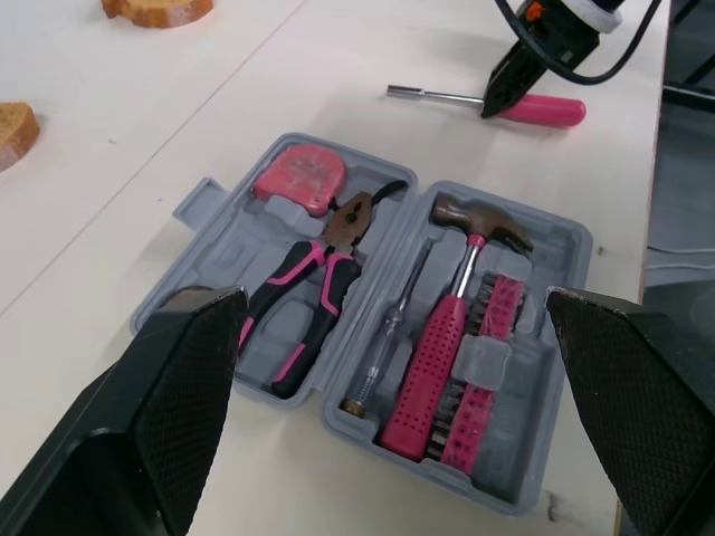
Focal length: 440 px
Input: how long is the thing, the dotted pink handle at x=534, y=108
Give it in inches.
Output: 2.4 inches
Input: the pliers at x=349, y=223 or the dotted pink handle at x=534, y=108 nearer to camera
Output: the pliers
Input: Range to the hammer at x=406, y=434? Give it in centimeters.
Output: 23.7 centimeters
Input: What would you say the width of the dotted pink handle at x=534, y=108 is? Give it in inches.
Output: 0.9 inches
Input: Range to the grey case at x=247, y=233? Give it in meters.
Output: 0.318 meters
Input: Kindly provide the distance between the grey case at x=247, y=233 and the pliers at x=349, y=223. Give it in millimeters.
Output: 73 millimeters
